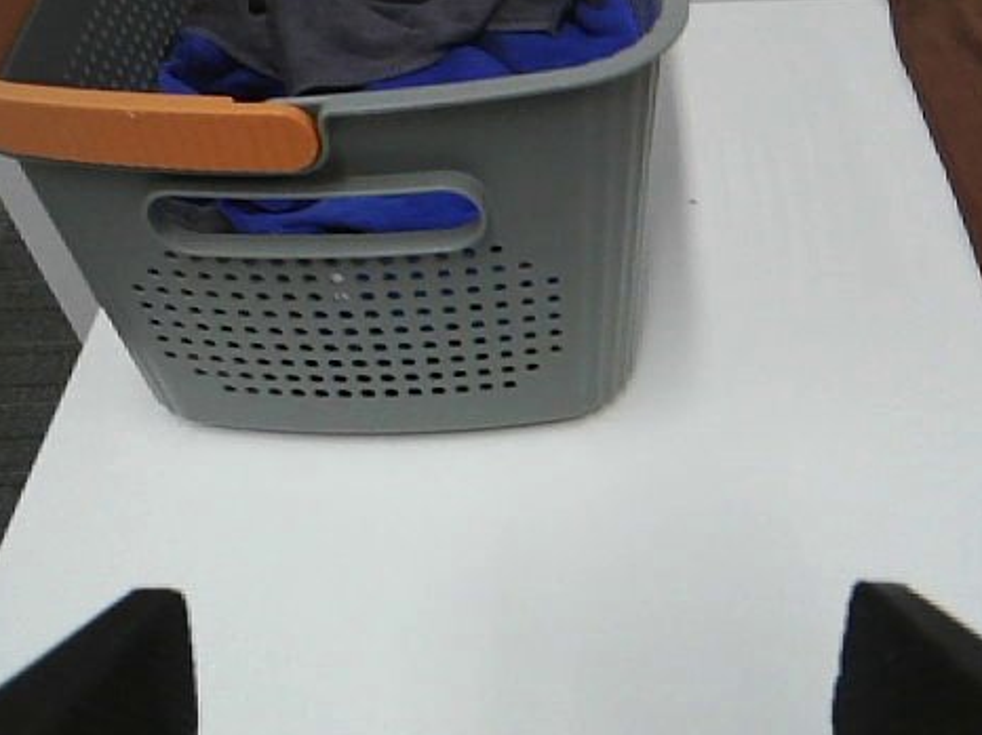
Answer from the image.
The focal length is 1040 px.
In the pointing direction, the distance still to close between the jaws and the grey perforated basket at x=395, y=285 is 28.2 cm.
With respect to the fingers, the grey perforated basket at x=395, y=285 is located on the left.
